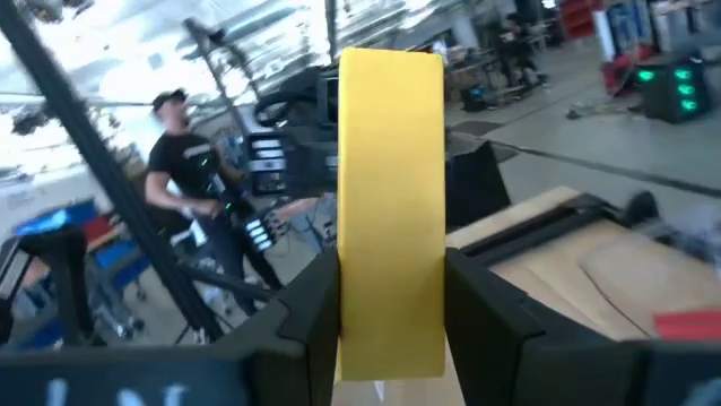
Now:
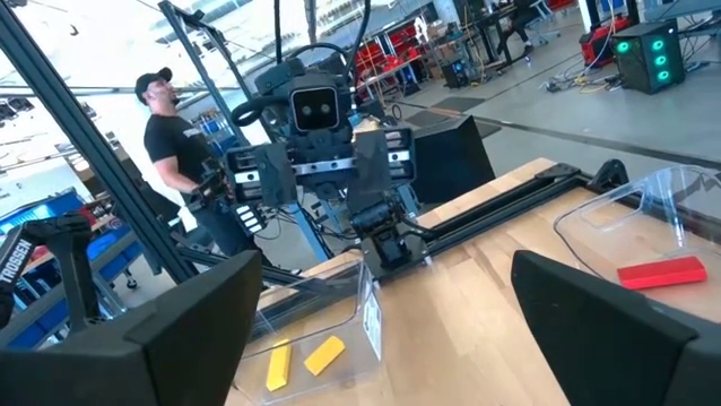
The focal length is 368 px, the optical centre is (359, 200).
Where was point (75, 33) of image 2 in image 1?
[107, 47]
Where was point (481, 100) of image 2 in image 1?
[499, 124]
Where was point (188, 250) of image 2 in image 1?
[188, 268]
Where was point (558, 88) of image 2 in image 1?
[578, 116]
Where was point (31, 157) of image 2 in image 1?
[56, 164]
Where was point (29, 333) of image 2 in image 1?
[40, 337]
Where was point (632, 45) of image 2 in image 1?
[657, 74]
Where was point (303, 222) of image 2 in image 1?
[313, 241]
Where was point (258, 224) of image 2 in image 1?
[268, 240]
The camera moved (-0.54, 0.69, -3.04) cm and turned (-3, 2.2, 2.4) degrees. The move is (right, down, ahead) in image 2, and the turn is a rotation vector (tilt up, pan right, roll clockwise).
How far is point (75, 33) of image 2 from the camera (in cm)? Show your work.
Same point in image 1: (107, 47)
Lens distortion: small
Corrected for the turn = (107, 47) rotated by (3, -2.2, -2.4) degrees = (72, 31)
Shift in x = 72 - 75 = -3 px, too small to triangulate
Depth by eye ≈ 398.7 cm
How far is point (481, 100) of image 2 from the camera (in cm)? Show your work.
Same point in image 1: (499, 124)
Lens distortion: small
Corrected for the turn = (499, 124) rotated by (3, -2.2, -2.4) degrees = (481, 99)
Shift in y = 99 - 100 = -1 px, too small to triangulate
Depth by eye ≈ 501.2 cm
